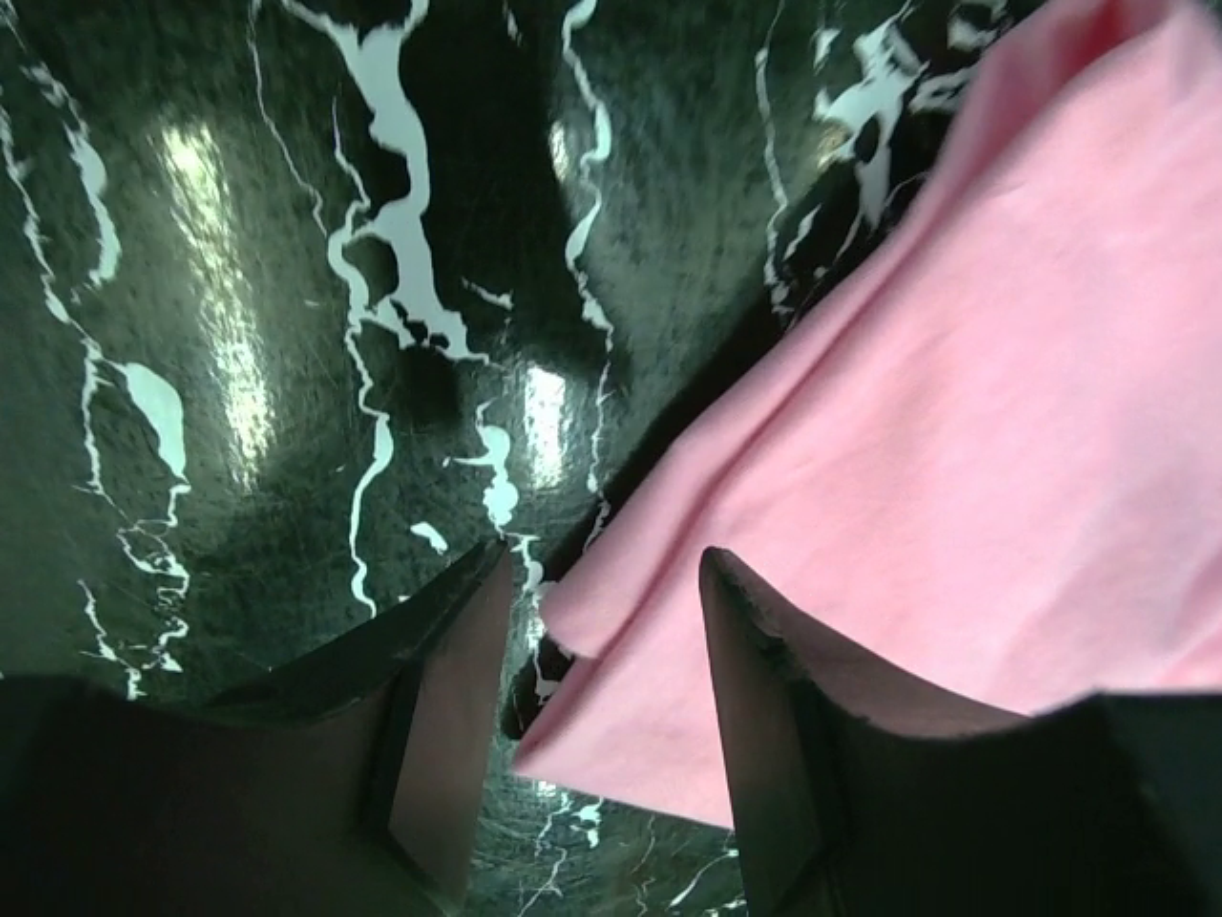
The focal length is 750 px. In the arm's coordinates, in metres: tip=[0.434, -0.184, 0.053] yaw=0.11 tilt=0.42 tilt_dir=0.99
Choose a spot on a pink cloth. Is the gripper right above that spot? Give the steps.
Pink cloth: at (969, 467)
Where the gripper would land: (562, 463)
Offset right in the image ≈ 0.091 m
Offset up in the image ≈ 0.004 m
Image right, in the arm's axes = (cos(yaw), sin(yaw)) = (cos(0.11), sin(0.11)) = (0.994, 0.110)
Image up, in the arm's axes = (-sin(yaw), cos(yaw)) = (-0.110, 0.994)
Move = offset right · image right + offset up · image up = 0.091 · (0.994, 0.110) + 0.004 · (-0.110, 0.994) = (0.090, 0.014) m
Target = tip + move = (0.434, -0.184) + (0.090, 0.014) = (0.524, -0.170) m
Distance to move = √(0.090² + 0.014²) = 0.091 m
Lined up (within 0.02 m)? 0.091 ≥ 0.02, so no
